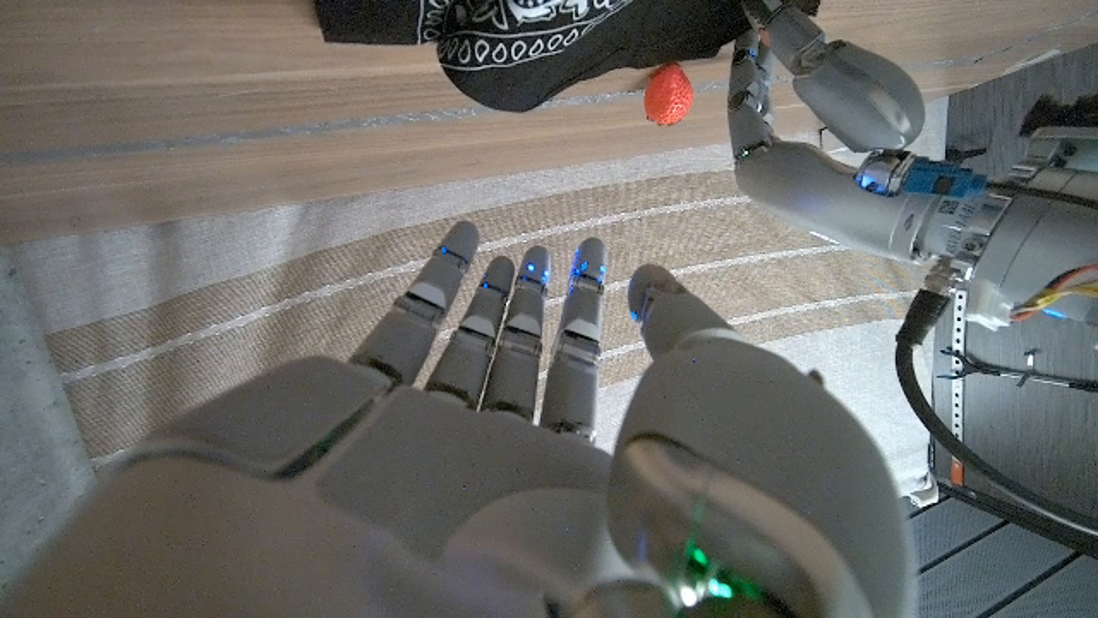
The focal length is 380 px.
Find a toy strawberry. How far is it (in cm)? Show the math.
Pixel: (668, 91)
Edges: (644, 94), (693, 94)
Size in the image = 693 - 644 = 49 px
Actual size: about 4.4 cm
Distance from the camera = focal length * actual size / size in the image = 380 * 4.4 / 49 = 34.1 cm
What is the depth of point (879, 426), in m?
0.906
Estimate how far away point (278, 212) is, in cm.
55.7
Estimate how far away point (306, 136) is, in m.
0.337
